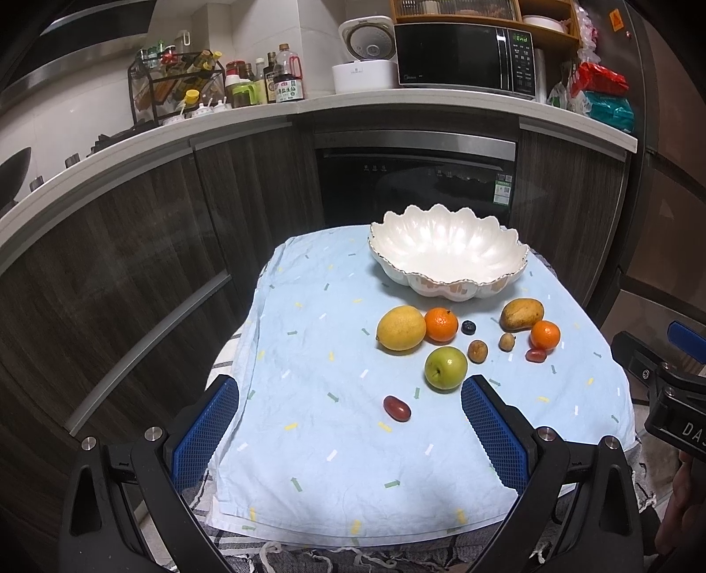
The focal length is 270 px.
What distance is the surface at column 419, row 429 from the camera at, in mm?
251 millimeters

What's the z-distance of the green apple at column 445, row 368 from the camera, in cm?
26.7 centimeters

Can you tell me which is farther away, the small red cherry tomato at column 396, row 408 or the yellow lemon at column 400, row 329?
the yellow lemon

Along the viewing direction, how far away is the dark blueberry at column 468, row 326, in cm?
34.9 centimeters

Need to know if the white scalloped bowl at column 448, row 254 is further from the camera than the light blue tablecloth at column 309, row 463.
yep

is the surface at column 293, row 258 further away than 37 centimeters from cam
yep

